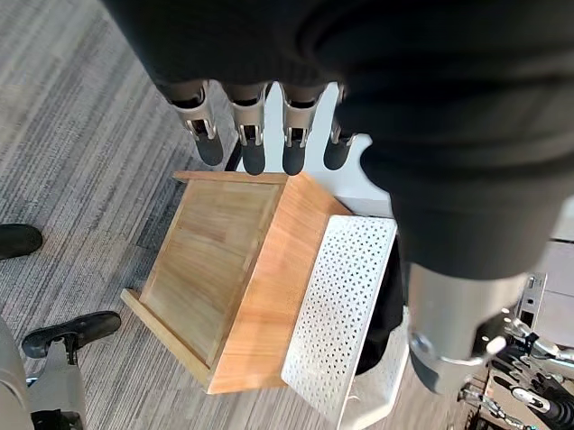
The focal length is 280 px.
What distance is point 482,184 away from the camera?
0.169 feet

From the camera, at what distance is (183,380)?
845mm

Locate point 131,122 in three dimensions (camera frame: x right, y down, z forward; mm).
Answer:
(-380, -226, 715)

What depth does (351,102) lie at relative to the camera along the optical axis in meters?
0.062

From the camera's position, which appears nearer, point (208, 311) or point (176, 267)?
point (208, 311)

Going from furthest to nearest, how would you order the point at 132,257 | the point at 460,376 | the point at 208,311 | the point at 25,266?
the point at 132,257 → the point at 25,266 → the point at 208,311 → the point at 460,376

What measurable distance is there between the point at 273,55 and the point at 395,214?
0.048 m

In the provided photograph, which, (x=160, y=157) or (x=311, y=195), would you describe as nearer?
(x=311, y=195)

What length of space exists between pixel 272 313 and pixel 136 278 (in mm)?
449

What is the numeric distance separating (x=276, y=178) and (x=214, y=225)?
17.3 cm

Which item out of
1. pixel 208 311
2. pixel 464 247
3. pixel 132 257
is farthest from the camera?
pixel 132 257

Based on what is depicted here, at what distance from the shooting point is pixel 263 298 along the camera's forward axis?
0.466 metres

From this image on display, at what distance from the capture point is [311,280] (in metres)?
0.521

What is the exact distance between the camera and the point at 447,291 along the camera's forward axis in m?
0.073

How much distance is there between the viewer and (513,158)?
49 mm

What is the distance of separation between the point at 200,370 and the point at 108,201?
0.478 m

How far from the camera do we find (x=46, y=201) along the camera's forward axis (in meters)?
0.621

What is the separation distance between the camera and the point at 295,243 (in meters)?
0.501

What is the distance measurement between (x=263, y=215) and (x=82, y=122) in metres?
0.497

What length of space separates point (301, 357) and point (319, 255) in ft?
0.598

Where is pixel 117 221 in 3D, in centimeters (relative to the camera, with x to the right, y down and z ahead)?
(-41.5, 1.7, 70.5)

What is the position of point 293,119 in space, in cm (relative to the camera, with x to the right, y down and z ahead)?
(0.4, -5.0, 15.0)

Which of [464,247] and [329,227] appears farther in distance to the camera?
[329,227]
